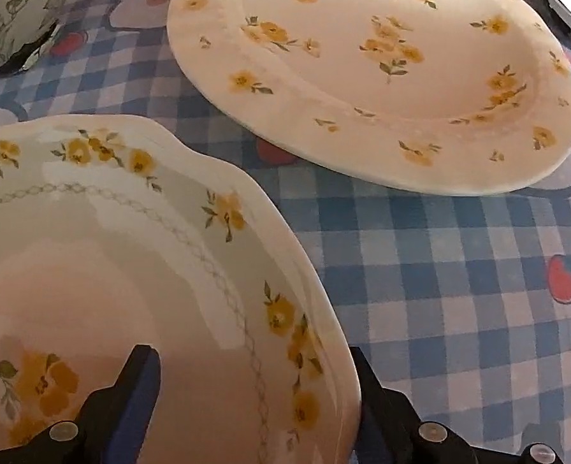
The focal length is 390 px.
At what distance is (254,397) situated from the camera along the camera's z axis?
0.353 feet

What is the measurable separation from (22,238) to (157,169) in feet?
0.217

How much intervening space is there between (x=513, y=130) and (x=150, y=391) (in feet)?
0.519

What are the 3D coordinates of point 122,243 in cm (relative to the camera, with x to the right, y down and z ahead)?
(-5.7, 0.4, 12.9)

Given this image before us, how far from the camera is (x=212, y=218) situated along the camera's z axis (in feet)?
0.386

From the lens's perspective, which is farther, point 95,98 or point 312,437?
point 95,98

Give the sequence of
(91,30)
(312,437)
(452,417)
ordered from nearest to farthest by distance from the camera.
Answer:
(312,437) < (452,417) < (91,30)

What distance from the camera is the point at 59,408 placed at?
0.364 ft

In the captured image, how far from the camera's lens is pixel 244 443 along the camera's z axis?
0.104 metres

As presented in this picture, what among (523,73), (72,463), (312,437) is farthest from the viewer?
(523,73)

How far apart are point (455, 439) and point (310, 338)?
45mm

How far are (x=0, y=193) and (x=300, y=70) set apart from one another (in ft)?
0.458

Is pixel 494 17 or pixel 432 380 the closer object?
pixel 432 380

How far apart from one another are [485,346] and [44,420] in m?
0.166

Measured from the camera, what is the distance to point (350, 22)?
19.0cm

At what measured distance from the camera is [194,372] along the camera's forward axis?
115 millimetres

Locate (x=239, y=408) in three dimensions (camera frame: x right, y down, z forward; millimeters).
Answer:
(-13, 52, 108)

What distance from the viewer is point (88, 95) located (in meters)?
0.175

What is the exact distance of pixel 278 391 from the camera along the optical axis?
0.103 meters

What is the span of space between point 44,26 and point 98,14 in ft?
0.163

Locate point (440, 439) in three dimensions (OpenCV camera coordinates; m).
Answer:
(0.035, 0.045, 0.073)

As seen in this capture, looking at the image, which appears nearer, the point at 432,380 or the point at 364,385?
the point at 364,385

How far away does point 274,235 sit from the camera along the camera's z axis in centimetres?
10.7
